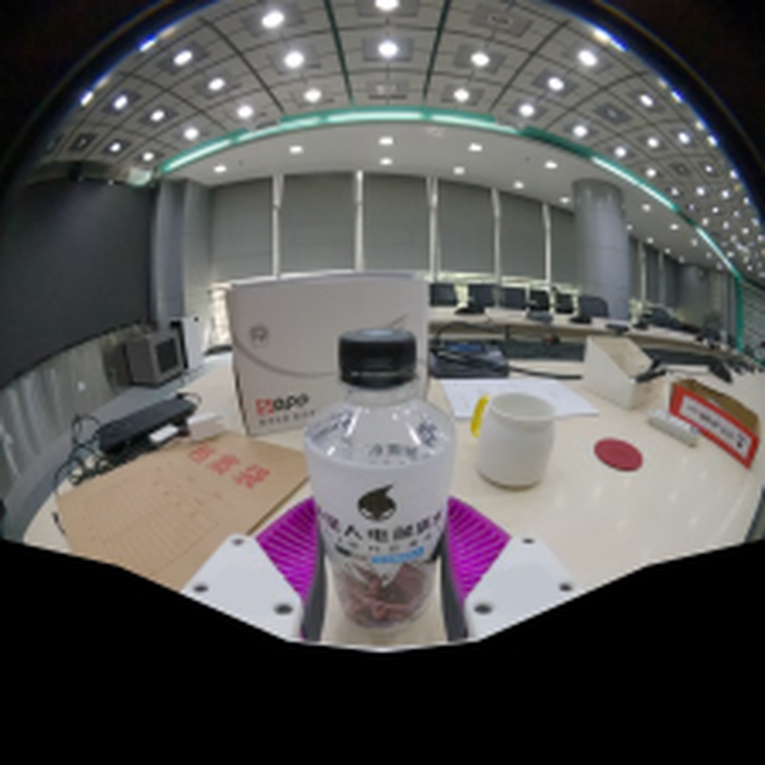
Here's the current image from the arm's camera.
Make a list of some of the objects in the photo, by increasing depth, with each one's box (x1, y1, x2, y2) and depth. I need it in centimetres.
white mug: [471, 393, 553, 488]; 27.7 cm
red round coaster: [594, 441, 642, 471]; 31.8 cm
white box: [225, 273, 427, 437]; 39.2 cm
white box: [584, 338, 663, 410]; 49.3 cm
white paper sheet: [441, 379, 598, 420]; 57.4 cm
black office chair: [577, 294, 608, 318]; 303.7 cm
white box: [171, 318, 205, 372]; 338.4 cm
black office chair: [468, 283, 495, 307]; 495.2 cm
black office chair: [430, 283, 458, 307]; 495.6 cm
black office chair: [499, 287, 529, 311]; 508.2 cm
black office chair: [529, 290, 550, 311]; 530.3 cm
black office chair: [557, 294, 574, 314]; 549.7 cm

